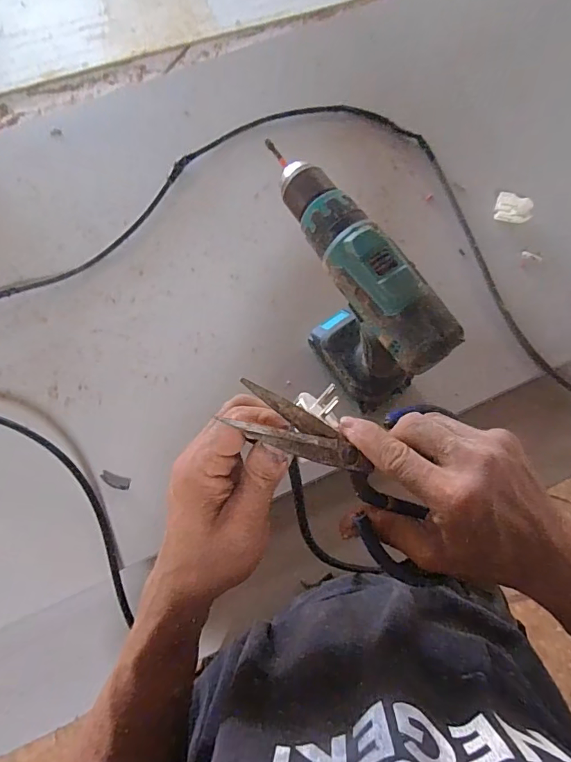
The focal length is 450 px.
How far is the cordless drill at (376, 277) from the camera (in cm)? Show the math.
Edge pixels: (265, 140), (438, 362)
Actual size: about 26.3 cm
Size in the image = sqrt((438 - 265)^2 + (362 - 140)^2) = 281 px
Distance from the camera = focal length * actual size / size in the image = 450 * 26.3 / 281 = 42.1 cm
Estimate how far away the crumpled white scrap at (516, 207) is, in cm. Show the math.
Edge pixels: (494, 207), (533, 207)
Actual size: about 5.0 cm
Size in the image = 533 - 494 = 39 px
Distance from the camera = focal length * actual size / size in the image = 450 * 5.0 / 39 = 57.7 cm
